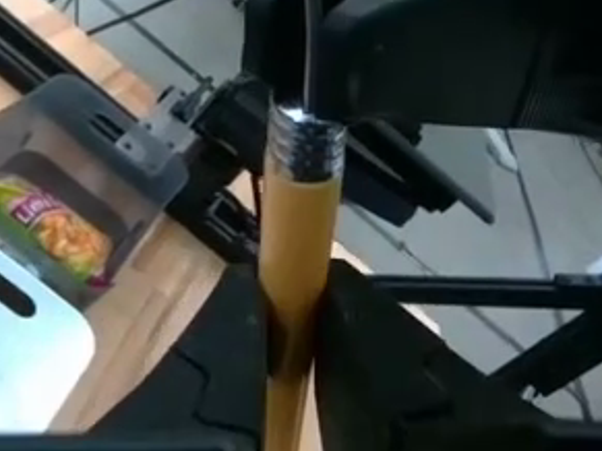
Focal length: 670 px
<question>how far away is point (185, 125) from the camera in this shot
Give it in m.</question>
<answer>0.628</answer>
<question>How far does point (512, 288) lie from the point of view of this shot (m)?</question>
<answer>0.632</answer>
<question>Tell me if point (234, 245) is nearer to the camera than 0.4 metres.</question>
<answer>no</answer>
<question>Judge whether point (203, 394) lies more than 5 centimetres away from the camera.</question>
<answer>yes</answer>
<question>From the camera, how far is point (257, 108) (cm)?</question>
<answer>58.6</answer>
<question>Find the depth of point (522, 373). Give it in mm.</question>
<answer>677</answer>
